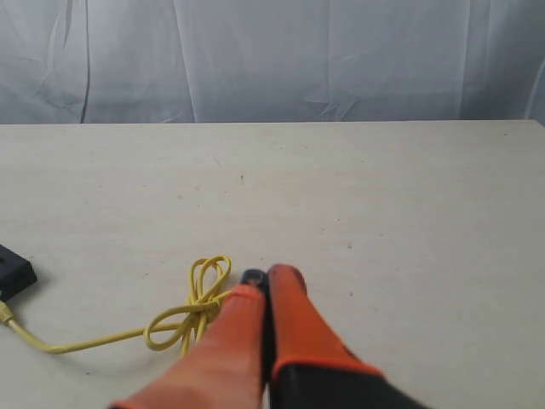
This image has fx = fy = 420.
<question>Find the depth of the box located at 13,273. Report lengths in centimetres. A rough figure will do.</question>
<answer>37 centimeters</answer>
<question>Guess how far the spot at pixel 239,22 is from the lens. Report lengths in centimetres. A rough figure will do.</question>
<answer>69 centimeters</answer>
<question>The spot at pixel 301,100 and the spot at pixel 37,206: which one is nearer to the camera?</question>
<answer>the spot at pixel 37,206</answer>
